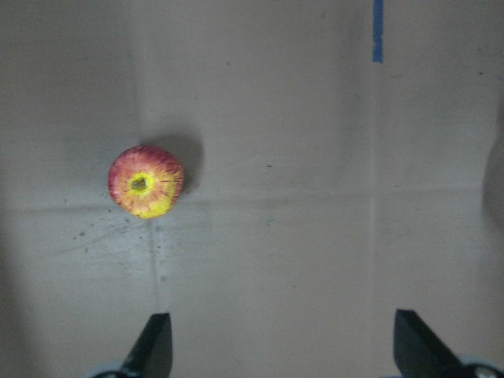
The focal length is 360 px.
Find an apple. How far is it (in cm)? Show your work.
Position in the image: (146, 175)
Endpoints: (113, 164), (178, 196)
Apparent span = √((178 - 113)² + (196 - 164)²) = 72 px
True span ≈ 6.4 cm
Depth = focal length · true span / apparent span = 360 · 6.4 / 72 = 32.0 cm
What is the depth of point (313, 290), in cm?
41.7
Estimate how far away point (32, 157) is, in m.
0.379
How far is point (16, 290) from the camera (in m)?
0.408
